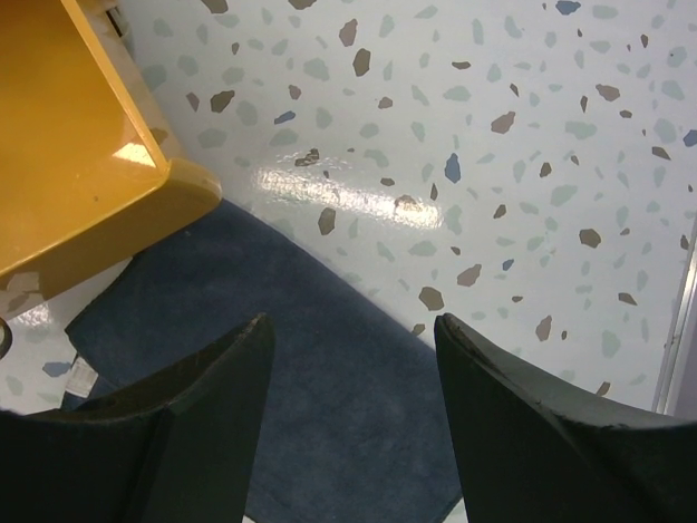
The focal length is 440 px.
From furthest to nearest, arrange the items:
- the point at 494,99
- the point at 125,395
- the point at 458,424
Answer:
the point at 494,99, the point at 458,424, the point at 125,395

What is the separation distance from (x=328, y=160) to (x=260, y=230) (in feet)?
0.235

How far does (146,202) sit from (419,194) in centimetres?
21.7

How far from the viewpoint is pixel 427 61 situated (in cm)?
32.6

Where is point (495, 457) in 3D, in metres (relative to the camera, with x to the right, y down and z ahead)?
(0.029, 0.038, 0.084)

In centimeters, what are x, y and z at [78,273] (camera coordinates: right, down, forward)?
(-12.0, 0.6, 19.6)

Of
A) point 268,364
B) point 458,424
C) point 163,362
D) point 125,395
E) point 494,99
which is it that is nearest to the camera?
point 125,395

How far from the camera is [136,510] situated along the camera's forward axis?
6.3cm

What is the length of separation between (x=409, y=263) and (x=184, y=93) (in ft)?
0.666

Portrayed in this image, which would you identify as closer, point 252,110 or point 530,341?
point 252,110

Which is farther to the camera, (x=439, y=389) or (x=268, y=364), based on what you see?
(x=439, y=389)

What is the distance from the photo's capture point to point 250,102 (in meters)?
0.317

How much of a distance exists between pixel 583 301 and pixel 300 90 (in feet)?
0.889

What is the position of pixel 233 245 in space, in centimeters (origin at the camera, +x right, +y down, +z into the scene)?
(-7.9, -1.1, 30.4)

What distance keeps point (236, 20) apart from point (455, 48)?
0.161 meters

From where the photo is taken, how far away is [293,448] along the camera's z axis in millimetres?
317

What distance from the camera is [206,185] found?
0.587 feet

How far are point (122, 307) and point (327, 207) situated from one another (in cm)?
15.9

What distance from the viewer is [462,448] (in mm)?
110

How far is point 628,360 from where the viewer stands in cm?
34.6

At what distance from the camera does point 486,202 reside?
1.092ft

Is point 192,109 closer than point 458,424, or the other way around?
point 458,424

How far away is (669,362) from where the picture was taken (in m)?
0.351
